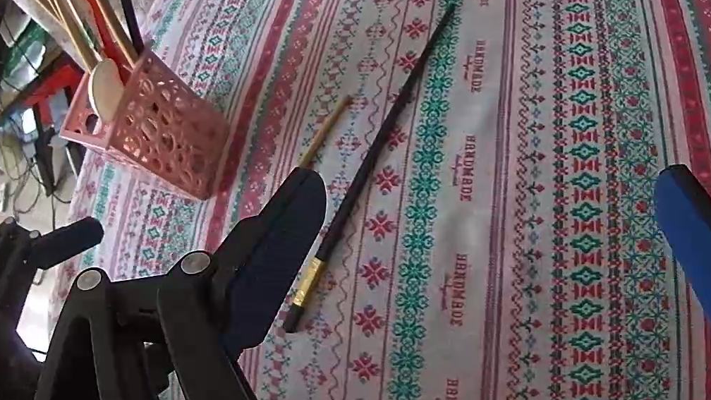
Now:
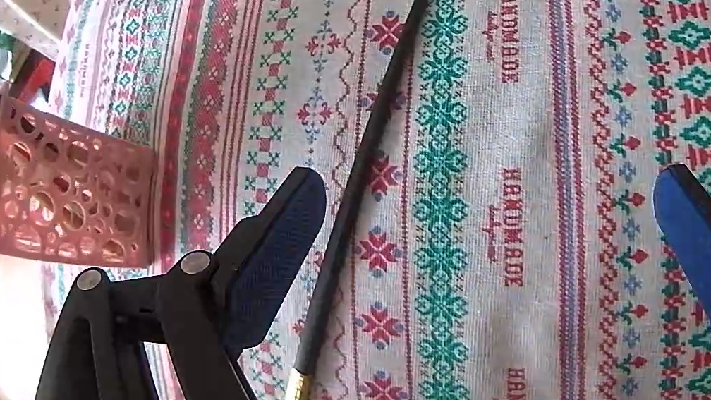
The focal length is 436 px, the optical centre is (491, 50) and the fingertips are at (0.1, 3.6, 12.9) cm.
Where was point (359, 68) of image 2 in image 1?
[389, 80]
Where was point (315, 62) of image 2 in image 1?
[361, 75]
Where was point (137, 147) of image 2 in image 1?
[216, 118]
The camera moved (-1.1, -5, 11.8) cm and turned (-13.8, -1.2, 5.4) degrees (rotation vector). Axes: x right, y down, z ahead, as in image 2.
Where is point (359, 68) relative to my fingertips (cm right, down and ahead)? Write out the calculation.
In image 1: (389, 80)
Lens distortion: small
Corrected for the turn = (389, 80) rotated by (13.8, 1.2, -5.4) degrees = (396, -16)
Parallax in y = -16 - 68 = -84 px
Pixels from centre = -16 - 50 = -66 px
Depth = (focal length * move down - pixels from centre * move ahead) / parallax = (436 * (-5) - (-66) * 11.8) / (-84) = (-2180 - (-778.8)) / (-84) = -1401.2 / (-84) = 16.7 cm
Right of the camera: about -5.3 cm
Down from the camera: about 0.7 cm
Offset = (right, down, depth) - fingertips = (-5.3, 0.7, 16.7) - (0.1, 3.6, 12.9) = (-5.4, -2.9, 3.8) cm
Between the fingers? no
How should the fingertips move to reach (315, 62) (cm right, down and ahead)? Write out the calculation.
In image 1: (361, 75)
Lens distortion: small
Corrected for the turn = (361, 75) rotated by (13.8, 1.2, -5.4) degrees = (367, -19)
Parallax in y = -19 - 62 = -81 px
Pixels from centre = -19 - 50 = -69 px
Depth = (focal length * move down - pixels from centre * move ahead) / parallax = (436 * (-5) - (-69) * 11.8) / (-81) = (-2180 - (-814.2)) / (-81) = -1365.8 / (-81) = 16.9 cm
Right of the camera: about -7.3 cm
Down from the camera: about 0.5 cm
Offset = (right, down, depth) - fingertips = (-7.3, 0.5, 16.9) - (0.1, 3.6, 12.9) = (-7.4, -3.1, 4.0) cm
Between the fingers? no
